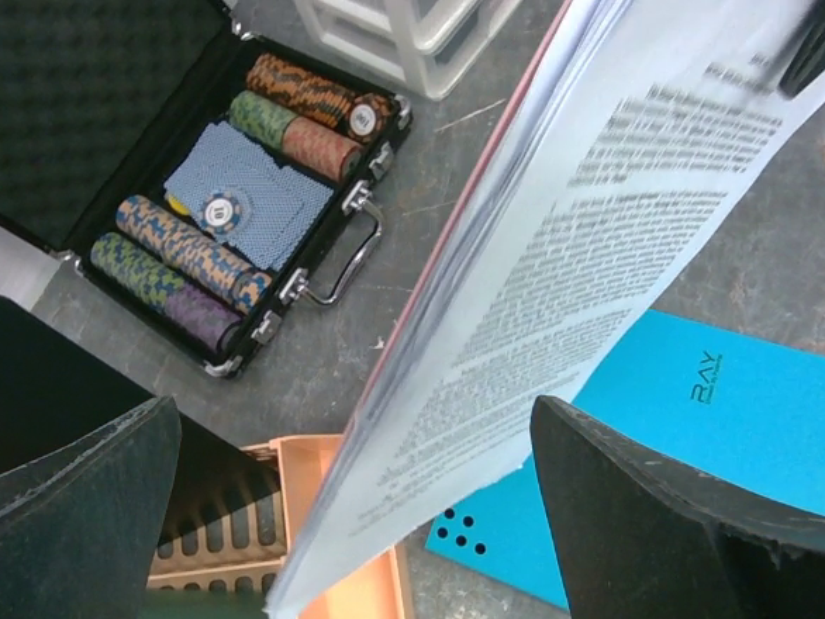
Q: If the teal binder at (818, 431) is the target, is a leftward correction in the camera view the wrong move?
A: Yes.
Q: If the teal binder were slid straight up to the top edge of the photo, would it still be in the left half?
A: No.
